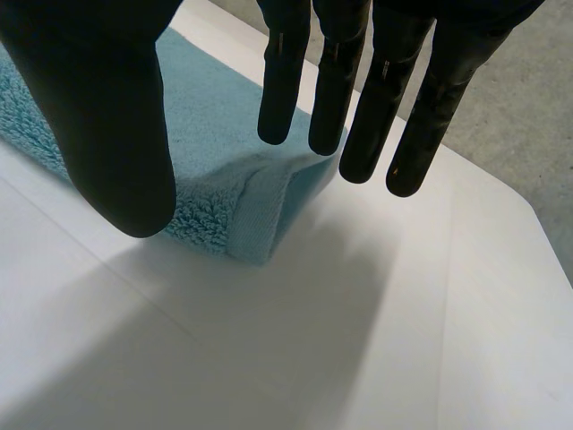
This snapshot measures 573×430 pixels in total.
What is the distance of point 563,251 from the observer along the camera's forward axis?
23.32 inches

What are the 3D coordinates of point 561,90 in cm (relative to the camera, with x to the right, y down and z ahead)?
(39.8, -17.4, 49.9)

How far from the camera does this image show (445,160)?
20.03 inches

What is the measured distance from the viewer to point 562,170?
0.54 m

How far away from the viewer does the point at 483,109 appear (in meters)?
0.54

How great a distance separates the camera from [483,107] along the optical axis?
541 mm

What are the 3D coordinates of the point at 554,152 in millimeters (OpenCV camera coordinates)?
(416, -91, 536)

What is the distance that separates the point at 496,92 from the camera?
52.6 centimetres

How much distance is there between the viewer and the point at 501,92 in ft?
1.72

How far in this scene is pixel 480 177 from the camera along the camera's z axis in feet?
1.73

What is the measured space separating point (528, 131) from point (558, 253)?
0.738ft

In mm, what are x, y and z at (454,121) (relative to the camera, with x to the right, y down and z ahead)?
(274, -145, 562)

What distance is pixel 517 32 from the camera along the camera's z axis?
0.49 m
